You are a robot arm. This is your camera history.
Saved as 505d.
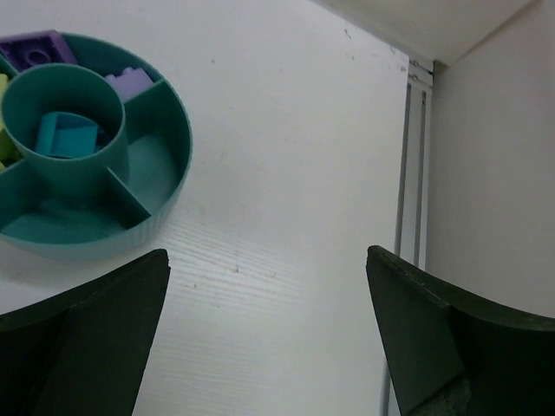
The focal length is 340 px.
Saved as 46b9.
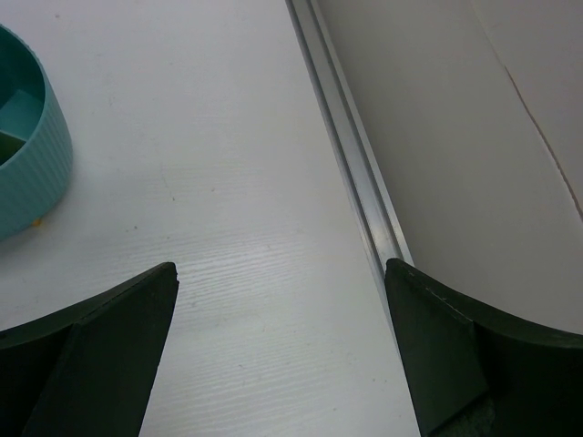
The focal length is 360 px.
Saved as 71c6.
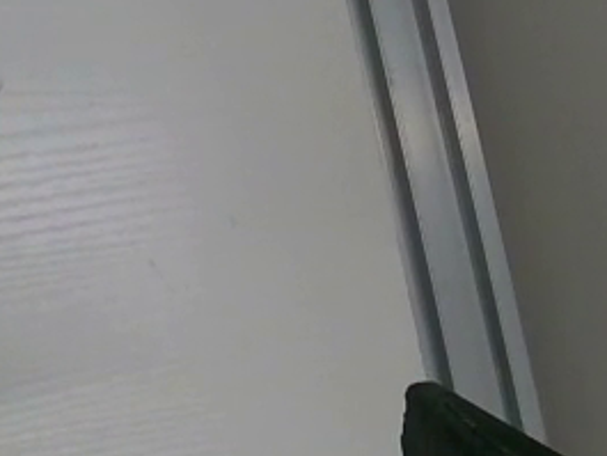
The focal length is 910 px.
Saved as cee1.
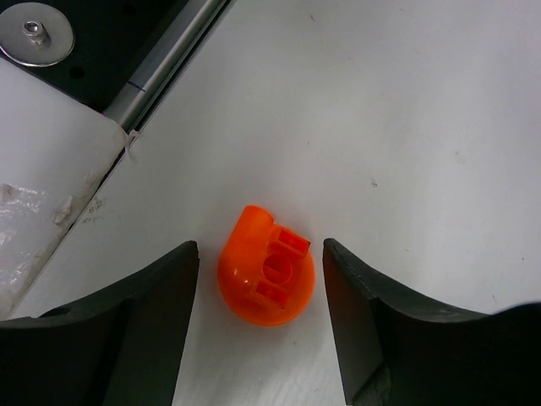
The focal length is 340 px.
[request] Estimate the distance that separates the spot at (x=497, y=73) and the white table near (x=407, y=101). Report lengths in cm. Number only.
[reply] 8.1
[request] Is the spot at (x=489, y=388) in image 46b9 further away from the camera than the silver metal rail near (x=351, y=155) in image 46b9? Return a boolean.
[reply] false
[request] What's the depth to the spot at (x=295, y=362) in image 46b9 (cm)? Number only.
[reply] 30.6
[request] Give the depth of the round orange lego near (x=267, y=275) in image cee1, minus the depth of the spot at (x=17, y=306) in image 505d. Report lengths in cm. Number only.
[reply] -11.2
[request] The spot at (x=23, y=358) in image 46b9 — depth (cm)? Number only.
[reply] 6.4
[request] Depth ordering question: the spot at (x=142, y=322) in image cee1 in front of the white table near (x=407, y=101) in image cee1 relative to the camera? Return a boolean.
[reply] true
